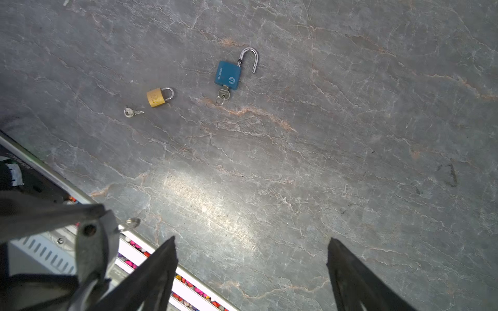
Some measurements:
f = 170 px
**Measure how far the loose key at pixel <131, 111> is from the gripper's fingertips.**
approx. 12.1 inches

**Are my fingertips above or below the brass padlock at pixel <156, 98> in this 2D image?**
below

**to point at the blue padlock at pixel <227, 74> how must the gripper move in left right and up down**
1.4 inches left; 2.4 inches up

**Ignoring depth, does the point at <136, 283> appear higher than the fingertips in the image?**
no

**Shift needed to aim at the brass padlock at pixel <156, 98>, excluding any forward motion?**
6.1 inches left; 1.2 inches up

